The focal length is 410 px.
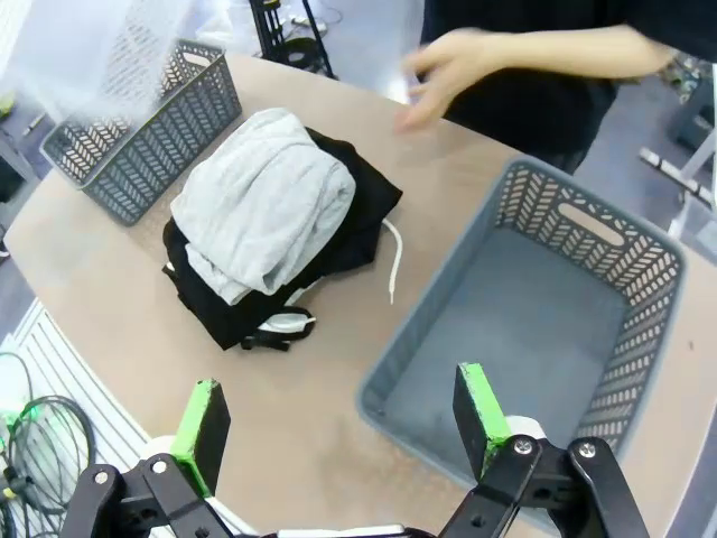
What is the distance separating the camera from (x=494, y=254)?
18.67 inches

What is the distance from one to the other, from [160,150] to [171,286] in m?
0.20

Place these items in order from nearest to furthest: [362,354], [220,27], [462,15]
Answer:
[362,354], [462,15], [220,27]

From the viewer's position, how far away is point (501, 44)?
0.38m

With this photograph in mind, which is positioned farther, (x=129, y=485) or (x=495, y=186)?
(x=495, y=186)

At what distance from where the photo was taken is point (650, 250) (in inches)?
13.88

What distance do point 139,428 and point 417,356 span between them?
18.57 inches

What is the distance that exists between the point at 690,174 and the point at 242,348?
6.599ft

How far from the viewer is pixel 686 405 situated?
369 mm

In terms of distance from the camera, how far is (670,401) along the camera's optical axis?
0.38 m

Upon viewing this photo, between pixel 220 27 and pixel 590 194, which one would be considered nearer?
pixel 590 194

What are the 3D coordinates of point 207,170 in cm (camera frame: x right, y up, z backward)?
(-17.2, 12.3, -43.3)

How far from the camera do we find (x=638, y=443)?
1.198 ft

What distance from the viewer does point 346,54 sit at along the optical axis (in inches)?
79.26

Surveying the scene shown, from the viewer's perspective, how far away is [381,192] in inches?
18.19

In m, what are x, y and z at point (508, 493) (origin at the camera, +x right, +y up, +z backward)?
(0.033, -0.047, -0.077)

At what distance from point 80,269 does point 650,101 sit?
2.57m

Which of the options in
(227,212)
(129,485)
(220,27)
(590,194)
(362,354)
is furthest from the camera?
(220,27)

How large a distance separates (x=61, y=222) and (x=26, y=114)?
125.46 inches

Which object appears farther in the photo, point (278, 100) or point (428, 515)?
point (278, 100)

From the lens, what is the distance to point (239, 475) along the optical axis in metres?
0.41

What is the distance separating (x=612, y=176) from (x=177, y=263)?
5.815 feet

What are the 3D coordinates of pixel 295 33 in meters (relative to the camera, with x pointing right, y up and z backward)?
(-0.384, 1.482, -2.134)
